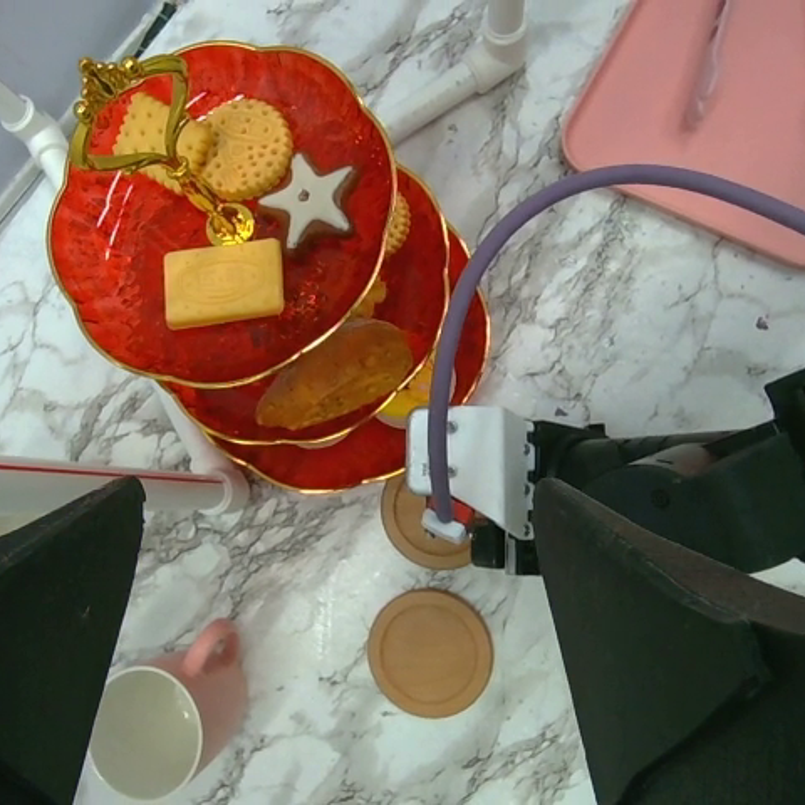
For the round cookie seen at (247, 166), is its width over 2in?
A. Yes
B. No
B
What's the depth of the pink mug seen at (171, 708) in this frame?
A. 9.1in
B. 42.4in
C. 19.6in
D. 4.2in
C
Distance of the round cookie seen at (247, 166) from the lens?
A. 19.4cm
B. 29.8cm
B
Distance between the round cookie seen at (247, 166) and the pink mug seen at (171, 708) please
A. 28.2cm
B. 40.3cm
B
